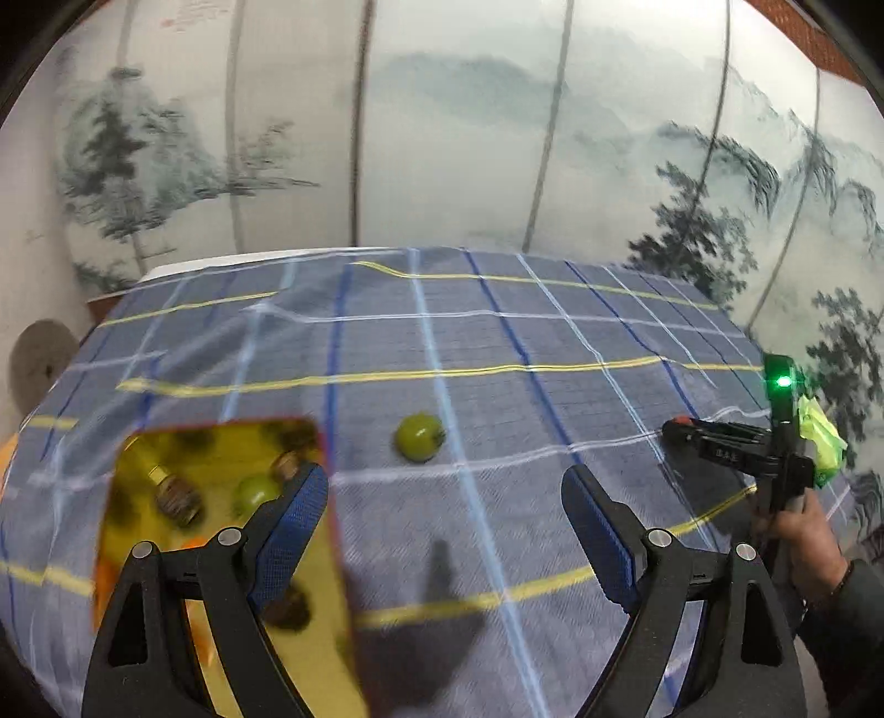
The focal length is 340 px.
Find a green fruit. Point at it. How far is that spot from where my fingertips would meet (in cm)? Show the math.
Where the fingertips would meet: pixel (441, 462), depth: about 13.1 cm
Green fruit: pixel (419, 434), depth: about 24.9 cm
Forward = object depth - fingertip depth = 24.9 - 13.1 = 11.8 cm
Right of the fingertips: about -1.7 cm
Down from the fingertips: about 1.1 cm
Straight-line distance = sqrt(forward^2 + right^2 + down^2) = sqrt(11.8^2 + (-1.7)^2 + 1.1^2) = 12.0 cm
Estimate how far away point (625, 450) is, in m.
0.289
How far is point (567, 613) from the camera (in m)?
0.177
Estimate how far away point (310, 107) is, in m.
0.633
